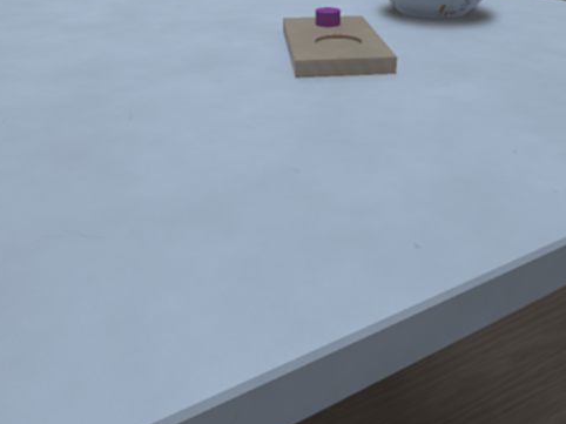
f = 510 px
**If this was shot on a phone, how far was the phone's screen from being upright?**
35 deg

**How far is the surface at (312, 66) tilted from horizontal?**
89 deg

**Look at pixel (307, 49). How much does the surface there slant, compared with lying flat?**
0 deg

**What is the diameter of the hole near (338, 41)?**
0.037 meters

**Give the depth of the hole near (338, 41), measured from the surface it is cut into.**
0.003 meters

